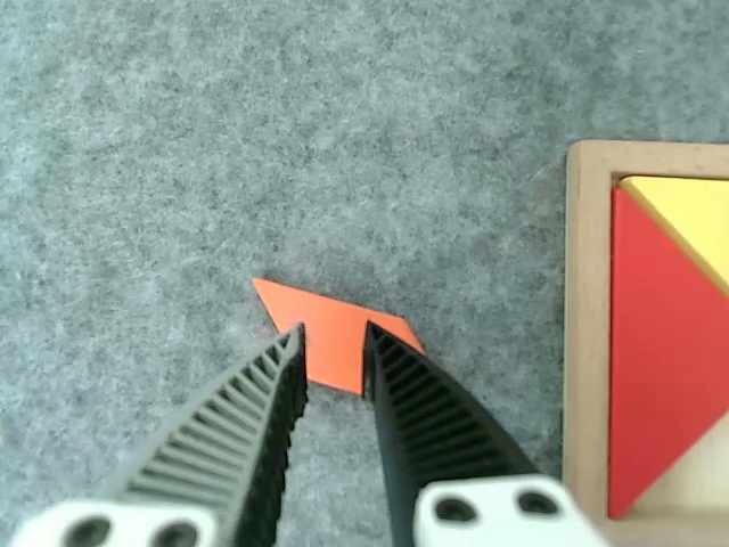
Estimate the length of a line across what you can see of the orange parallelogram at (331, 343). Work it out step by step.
Actual size ≈ 2.4 cm
Edge pixels: (320, 383), (343, 301)
Size in pixels = √((343 - 320)² + (383 - 301)²) = 85 px
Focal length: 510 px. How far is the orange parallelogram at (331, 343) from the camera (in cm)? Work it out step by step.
Depth = focal length × actual size / size in pixels = 510 × 2.4 / 85 = 14.4 cm
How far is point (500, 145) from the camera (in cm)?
15.2
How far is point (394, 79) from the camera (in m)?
0.15
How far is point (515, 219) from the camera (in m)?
0.15
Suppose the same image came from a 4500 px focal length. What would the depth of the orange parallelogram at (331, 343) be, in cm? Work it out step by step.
Depth = focal length × actual size / size in pixels = 4500 × 2.4 / 85 = 127.1 cm
